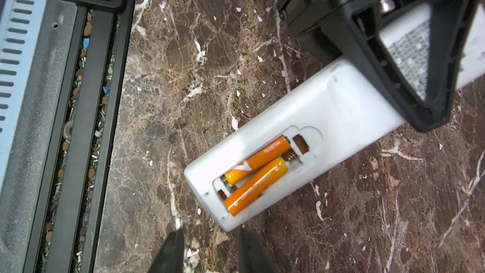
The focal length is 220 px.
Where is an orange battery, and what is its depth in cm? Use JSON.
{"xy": [275, 170], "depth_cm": 13.3}
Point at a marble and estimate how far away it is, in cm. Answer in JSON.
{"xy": [405, 229], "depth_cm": 29.1}
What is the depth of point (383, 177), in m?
0.298
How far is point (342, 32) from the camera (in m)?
0.106
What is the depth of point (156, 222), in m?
0.234
